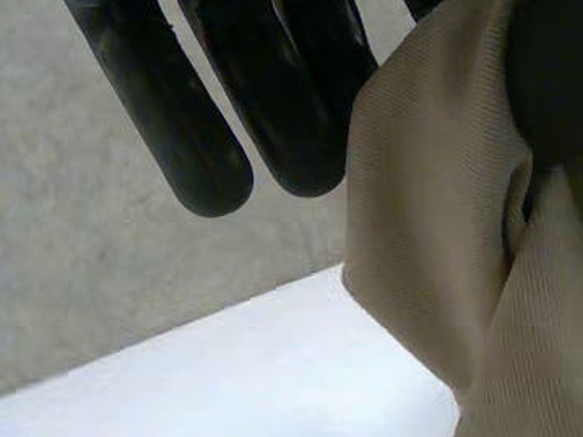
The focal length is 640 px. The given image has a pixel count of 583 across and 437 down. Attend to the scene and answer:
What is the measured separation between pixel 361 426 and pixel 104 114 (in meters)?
0.381

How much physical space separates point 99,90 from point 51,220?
0.438ft

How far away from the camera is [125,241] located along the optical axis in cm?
66.8

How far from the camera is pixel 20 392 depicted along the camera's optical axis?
2.209 feet

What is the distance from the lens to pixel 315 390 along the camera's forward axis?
50.5 centimetres

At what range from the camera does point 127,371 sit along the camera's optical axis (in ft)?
2.105

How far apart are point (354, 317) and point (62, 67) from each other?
35.4cm

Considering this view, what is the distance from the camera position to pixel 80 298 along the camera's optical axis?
67.2 centimetres

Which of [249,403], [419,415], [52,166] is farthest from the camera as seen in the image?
[52,166]

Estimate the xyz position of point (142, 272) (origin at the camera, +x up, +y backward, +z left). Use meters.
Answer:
(-0.054, -0.680, 0.150)

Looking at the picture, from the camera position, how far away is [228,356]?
23.76 inches

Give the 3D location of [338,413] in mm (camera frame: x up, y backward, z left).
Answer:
(-142, -468, -35)

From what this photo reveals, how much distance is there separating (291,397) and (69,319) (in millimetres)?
280

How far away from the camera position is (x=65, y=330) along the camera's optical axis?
26.64 inches

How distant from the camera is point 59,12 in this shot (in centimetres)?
60.3

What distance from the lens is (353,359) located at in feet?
1.730

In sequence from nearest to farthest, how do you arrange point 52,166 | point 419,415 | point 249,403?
point 419,415, point 249,403, point 52,166

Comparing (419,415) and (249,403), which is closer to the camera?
(419,415)

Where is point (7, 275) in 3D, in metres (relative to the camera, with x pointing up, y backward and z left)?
(-0.054, -0.651, 0.268)

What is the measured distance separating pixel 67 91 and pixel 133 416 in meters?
0.300

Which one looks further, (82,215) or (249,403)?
(82,215)

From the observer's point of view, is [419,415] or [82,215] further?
[82,215]

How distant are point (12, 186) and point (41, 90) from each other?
0.308 feet
